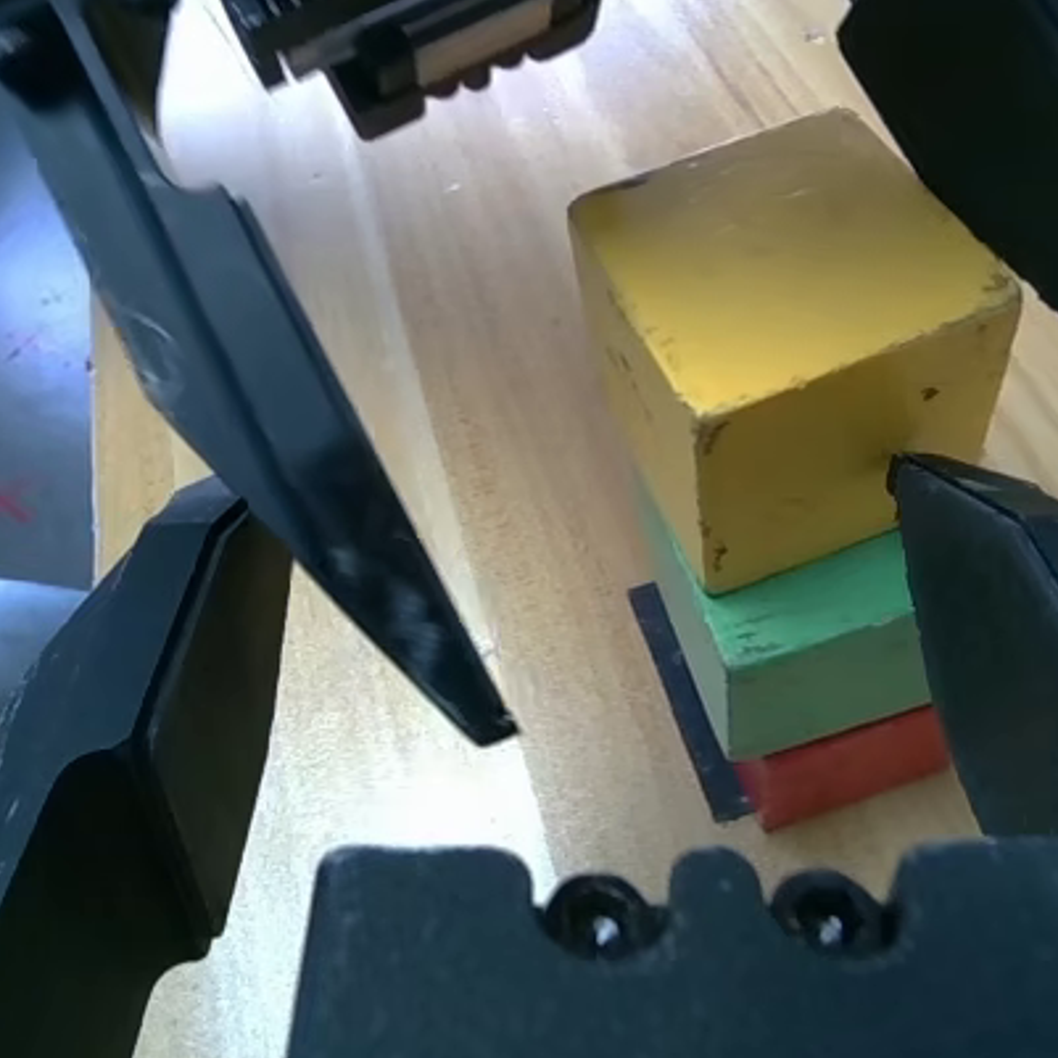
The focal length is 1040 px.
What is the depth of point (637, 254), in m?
0.128
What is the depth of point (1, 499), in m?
1.399
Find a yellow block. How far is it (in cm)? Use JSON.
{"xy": [803, 323], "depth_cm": 11.6}
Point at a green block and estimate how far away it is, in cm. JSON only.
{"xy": [803, 653], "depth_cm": 13.8}
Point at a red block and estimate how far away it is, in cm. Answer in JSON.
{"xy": [832, 771], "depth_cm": 18.2}
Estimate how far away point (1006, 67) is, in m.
0.101
